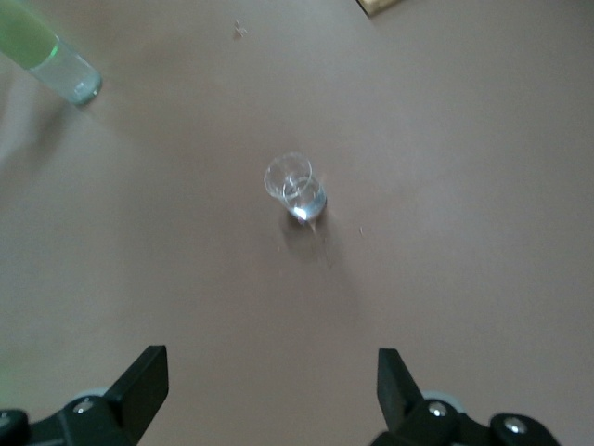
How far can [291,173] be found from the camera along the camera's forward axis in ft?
1.363

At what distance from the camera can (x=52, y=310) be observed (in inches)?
18.23

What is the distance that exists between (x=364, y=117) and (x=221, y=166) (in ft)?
0.608

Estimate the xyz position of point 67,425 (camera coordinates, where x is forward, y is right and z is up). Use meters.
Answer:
(0.095, -0.062, -0.054)

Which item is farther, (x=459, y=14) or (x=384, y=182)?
(x=459, y=14)

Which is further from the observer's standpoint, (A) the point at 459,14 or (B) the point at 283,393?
(A) the point at 459,14

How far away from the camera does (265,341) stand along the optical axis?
354mm

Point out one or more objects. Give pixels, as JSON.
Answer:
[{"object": "tiny clear glass cup", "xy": [295, 190]}]

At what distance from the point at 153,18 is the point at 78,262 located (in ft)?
1.465

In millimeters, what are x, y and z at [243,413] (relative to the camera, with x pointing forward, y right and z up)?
(336, -52, -178)

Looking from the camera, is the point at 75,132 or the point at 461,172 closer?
the point at 461,172

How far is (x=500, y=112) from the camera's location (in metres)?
0.358

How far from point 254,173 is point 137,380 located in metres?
0.333

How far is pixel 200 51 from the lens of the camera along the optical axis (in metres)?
0.553

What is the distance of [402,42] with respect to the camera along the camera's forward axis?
1.413 feet

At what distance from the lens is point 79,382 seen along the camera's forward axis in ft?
1.344

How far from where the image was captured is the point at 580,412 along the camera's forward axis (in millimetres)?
258

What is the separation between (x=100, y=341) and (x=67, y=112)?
0.418 m
